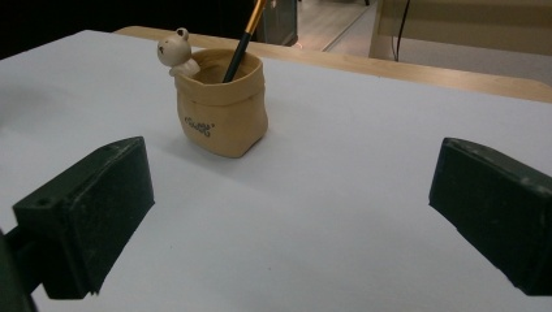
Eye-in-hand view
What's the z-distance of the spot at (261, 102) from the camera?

0.249m

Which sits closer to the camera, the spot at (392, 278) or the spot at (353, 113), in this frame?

the spot at (392, 278)

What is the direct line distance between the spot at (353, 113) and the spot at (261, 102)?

0.115m

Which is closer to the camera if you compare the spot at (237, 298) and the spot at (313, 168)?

the spot at (237, 298)

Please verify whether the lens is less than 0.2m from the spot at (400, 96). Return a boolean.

false

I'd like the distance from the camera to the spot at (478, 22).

1.197m

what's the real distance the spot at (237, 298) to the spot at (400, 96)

0.279m

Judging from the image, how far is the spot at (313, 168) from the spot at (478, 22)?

1.390m

